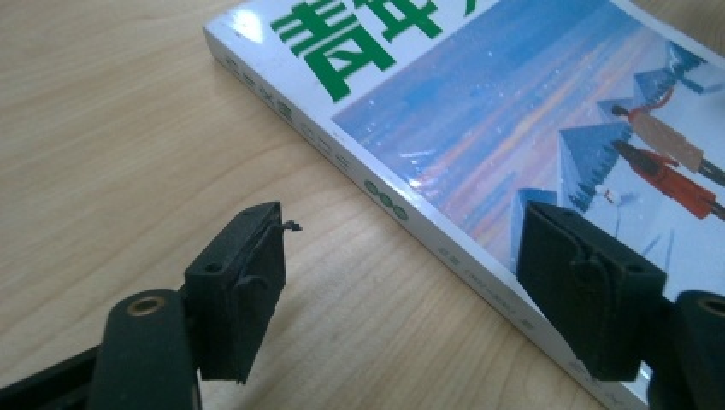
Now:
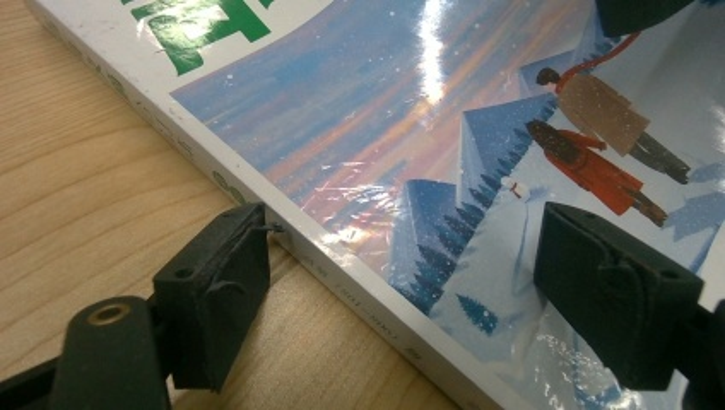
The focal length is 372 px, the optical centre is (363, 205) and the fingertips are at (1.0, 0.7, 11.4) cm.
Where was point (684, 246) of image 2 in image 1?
out of view
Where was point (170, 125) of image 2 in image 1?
[332, 144]
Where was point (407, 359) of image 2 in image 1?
[519, 329]
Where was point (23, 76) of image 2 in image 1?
[210, 102]
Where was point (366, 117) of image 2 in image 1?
[481, 134]
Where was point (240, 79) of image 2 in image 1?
[380, 104]
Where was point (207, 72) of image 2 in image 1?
[354, 99]
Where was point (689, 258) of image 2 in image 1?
out of view
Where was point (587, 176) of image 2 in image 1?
[669, 186]
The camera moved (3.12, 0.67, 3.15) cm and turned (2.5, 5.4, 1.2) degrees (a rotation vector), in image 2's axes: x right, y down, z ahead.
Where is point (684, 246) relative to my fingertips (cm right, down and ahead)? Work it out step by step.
Match in image 1: out of view, so can't triangulate
Estimated depth ≈ 10.8 cm
Right of the camera = (x − centre x) × depth ÷ focal length = (684 − 363) × 10.8 ÷ 372 = 9.3 cm
Down from the camera = (y − centre y) × depth ÷ focal length = (246 − 205) × 10.8 ÷ 372 = 1.2 cm
Offset = (right, down, depth) − fingertips = (9.3, 1.2, 10.8) − (1.0, 0.7, 11.4) = (8.3, 0.5, -0.6) cm
Would the fingertips close on that exact spot? no
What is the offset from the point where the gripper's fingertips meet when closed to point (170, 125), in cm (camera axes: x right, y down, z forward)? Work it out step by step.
Match in image 1: (332, 144)
Lens distortion: small
Without the rotation = (332, 144) rotated by (-2.5, -5.4, -1.2) degrees = (295, 161)
Shift in x = 295 − 170 = 125 px
Pixels from centre = 295 − 363 = -68 px
Depth = (focal length × move right − pixels from centre × move ahead) ÷ shift = (372 × 3.12 − (-68) × 3.15) ÷ 125 = (1160.64 − (-214.2)) ÷ 125 = 1374.84 ÷ 125 = 11.0 cm
Right of the camera = (x − centre x) × depth ÷ focal length = (170 − 363) × 11.0 ÷ 372 = -5.7 cm
Down from the camera = (y − centre y) × depth ÷ focal length = (125 − 205) × 11.0 ÷ 372 = -2.4 cm
Offset = (right, down, depth) − fingertips = (-5.7, -2.4, 11.0) − (1.0, 0.7, 11.4) = (-6.7, -3.1, -0.4) cm
Would the fingertips close on that exact spot? no
